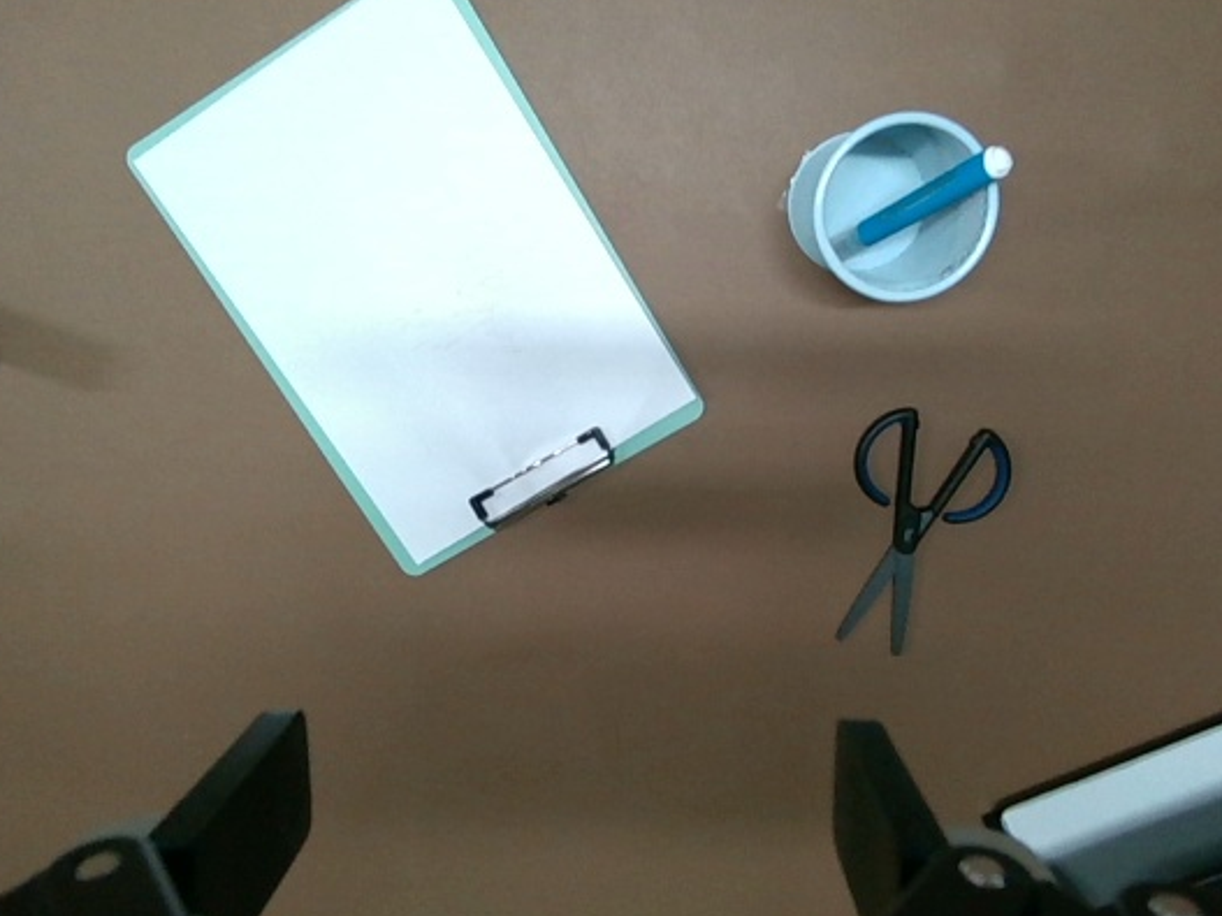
Judging by the image, how wide do you think the clipboard at (372, 200) is (centimetres)? Number only. Answer: 22
How do the clipboard at (372, 200) and the blue marker at (991, 165) compare, which is closer to the camera? Answer: blue marker
